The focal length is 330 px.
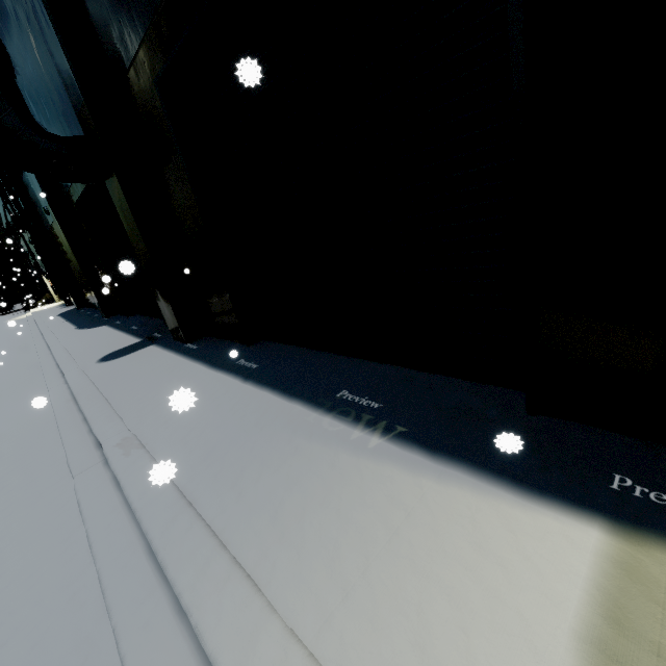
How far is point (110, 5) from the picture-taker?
509 cm

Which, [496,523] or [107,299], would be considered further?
[107,299]

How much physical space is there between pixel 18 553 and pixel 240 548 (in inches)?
102

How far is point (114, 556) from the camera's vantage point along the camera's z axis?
9.20 feet

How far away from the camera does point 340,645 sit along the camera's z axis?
1.70m

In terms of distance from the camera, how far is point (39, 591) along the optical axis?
2758 millimetres

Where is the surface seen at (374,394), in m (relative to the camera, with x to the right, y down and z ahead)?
(0.47, 0.71, 3.81)

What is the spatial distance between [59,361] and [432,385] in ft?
33.0

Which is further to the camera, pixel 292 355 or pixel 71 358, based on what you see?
pixel 71 358

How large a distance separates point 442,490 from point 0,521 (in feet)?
15.7

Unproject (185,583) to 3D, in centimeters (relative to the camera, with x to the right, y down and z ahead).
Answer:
(-97, 164, 218)

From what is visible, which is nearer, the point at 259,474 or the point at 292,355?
the point at 259,474

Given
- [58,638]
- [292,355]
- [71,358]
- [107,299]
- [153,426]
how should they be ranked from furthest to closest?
[107,299] → [71,358] → [292,355] → [153,426] → [58,638]

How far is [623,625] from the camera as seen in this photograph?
1523 mm

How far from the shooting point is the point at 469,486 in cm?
239

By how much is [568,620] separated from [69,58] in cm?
950

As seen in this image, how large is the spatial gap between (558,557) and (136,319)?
1389 cm

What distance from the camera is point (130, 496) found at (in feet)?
10.3

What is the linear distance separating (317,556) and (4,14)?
49.2 feet

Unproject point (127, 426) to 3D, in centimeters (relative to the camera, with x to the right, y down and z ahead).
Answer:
(-282, 128, 457)

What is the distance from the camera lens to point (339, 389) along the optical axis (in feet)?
13.5

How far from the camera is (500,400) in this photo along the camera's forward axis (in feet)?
10.5

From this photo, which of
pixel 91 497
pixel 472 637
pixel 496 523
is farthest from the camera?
pixel 91 497
